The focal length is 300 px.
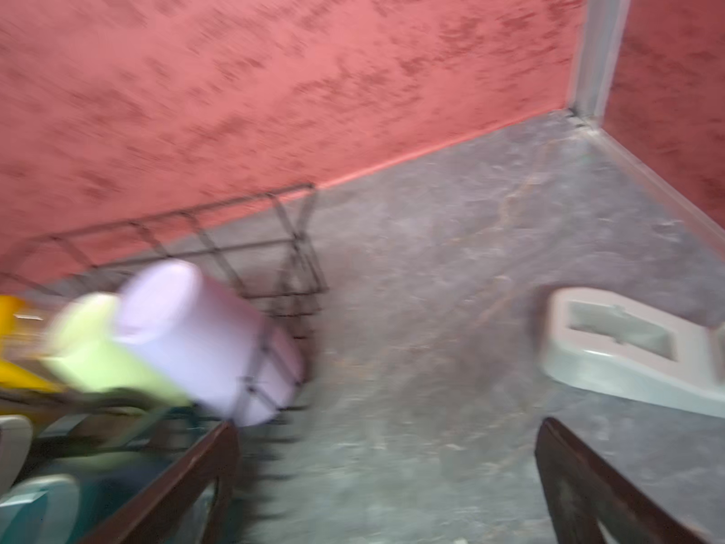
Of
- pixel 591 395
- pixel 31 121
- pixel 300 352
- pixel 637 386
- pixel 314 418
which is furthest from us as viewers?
pixel 31 121

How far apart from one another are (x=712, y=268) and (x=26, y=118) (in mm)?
797

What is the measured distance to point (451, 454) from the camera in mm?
234

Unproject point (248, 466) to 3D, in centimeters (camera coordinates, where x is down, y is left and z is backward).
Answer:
(16.1, 10.1, -28.2)

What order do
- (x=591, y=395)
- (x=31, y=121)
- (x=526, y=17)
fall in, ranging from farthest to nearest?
1. (x=31, y=121)
2. (x=526, y=17)
3. (x=591, y=395)

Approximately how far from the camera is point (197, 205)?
21.73 inches

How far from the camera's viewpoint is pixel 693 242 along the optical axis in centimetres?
26.0

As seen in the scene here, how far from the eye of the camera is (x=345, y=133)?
47.2 cm

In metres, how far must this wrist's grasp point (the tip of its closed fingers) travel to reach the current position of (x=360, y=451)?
0.18

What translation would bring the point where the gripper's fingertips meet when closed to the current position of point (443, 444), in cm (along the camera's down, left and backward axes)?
(7.8, -5.8, -14.4)

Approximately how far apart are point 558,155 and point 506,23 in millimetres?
175

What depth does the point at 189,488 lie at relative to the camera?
0.07 meters

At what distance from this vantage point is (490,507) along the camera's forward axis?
208 millimetres

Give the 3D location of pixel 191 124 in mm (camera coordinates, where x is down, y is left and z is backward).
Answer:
(-197, 244, -452)

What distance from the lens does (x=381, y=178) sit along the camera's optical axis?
1.554 feet

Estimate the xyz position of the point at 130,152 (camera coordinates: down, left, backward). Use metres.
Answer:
(-0.166, 0.345, -0.477)

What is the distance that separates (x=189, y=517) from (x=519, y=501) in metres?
0.22

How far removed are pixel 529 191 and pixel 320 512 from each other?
377 millimetres

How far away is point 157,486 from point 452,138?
52.4 centimetres

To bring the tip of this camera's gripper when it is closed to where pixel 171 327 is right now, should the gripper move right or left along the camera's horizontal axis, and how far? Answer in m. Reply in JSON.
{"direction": "left", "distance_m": 0.124}

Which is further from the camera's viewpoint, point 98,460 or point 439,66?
point 439,66

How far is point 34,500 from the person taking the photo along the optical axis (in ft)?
0.54

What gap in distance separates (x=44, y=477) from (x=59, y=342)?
117 mm

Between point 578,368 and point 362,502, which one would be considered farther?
point 362,502

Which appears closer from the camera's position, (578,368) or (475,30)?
(578,368)

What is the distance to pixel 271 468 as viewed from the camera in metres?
0.27

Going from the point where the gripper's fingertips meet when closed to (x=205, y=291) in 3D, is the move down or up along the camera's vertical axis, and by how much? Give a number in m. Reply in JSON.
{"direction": "up", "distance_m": 0.037}
